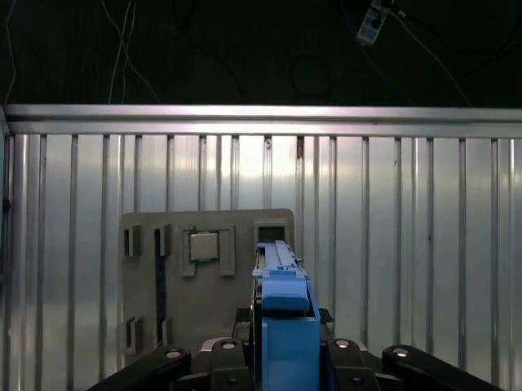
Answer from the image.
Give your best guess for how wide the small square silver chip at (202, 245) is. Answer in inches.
1.3 inches.
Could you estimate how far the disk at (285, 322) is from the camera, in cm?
12.1 centimetres.
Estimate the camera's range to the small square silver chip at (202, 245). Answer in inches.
14.9 inches.
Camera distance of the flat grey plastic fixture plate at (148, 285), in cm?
38.6 centimetres.
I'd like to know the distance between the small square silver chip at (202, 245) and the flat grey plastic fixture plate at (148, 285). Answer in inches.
3.3 inches.
